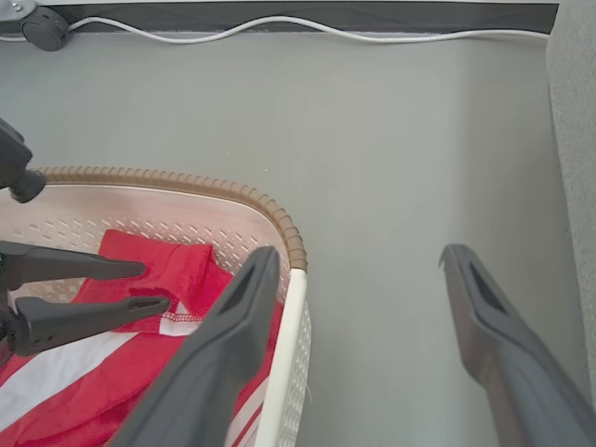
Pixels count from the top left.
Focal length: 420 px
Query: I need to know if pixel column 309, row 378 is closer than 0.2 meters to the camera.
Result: No
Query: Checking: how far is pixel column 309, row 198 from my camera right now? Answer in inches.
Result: 15.6 inches
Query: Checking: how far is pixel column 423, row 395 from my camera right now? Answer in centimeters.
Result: 29.0 centimeters
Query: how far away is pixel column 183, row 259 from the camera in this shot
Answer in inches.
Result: 11.5 inches
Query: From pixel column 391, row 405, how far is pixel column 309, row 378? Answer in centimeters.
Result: 6.3 centimeters
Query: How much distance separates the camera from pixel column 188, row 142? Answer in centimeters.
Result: 46.4 centimeters
